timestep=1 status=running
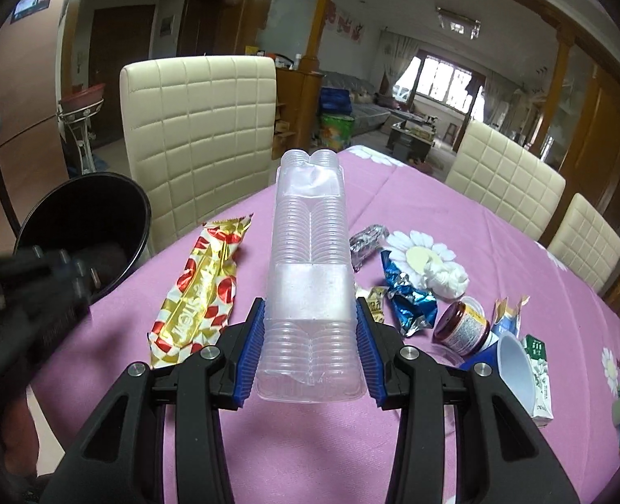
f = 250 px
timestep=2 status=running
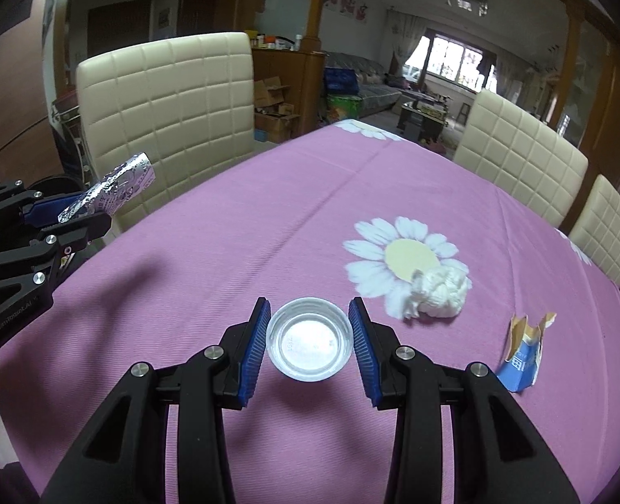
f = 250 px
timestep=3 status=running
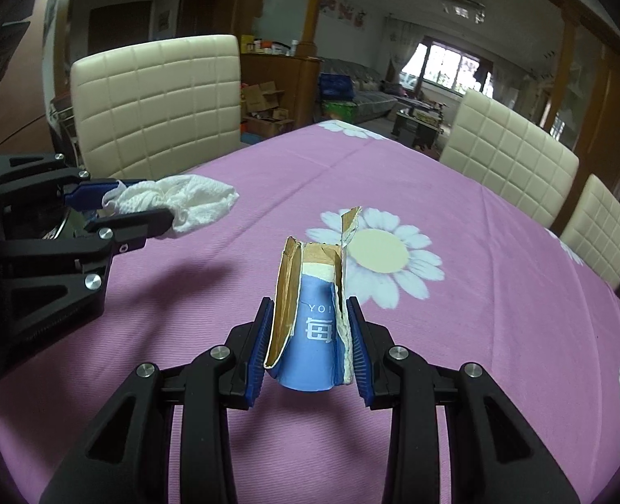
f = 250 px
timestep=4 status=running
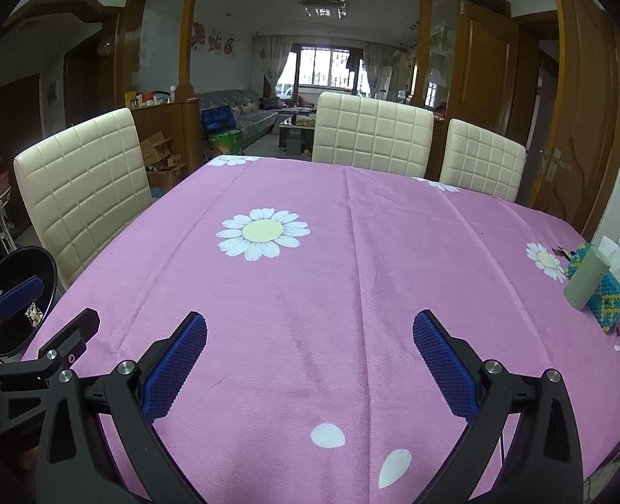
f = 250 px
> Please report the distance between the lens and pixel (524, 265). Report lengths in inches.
About 14.2 inches.
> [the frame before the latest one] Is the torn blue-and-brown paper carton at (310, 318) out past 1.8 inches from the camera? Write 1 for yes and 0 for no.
1
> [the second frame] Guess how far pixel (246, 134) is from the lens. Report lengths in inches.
About 22.0 inches.
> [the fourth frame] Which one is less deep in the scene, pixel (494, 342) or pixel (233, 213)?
Pixel (494, 342).
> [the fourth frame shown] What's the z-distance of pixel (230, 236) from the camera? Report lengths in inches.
About 14.2 inches.
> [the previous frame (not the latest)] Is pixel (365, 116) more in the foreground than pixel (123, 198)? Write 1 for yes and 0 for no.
0
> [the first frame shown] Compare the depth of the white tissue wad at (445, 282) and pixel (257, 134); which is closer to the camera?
The white tissue wad at (445, 282).
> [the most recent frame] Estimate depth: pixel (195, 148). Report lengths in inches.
About 82.3 inches.
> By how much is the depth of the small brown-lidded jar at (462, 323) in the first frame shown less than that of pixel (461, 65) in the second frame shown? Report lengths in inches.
128.9 inches.
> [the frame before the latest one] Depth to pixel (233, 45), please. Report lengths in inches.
About 16.4 inches.
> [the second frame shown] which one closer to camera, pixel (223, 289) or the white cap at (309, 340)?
The white cap at (309, 340).
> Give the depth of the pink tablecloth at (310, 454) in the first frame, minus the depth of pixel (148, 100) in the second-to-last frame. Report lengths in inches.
-8.4 inches.
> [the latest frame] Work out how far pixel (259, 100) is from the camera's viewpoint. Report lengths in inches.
About 190.2 inches.
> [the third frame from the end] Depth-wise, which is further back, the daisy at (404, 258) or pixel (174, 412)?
The daisy at (404, 258).
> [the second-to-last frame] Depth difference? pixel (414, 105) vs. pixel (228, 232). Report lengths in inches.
About 133.1 inches.
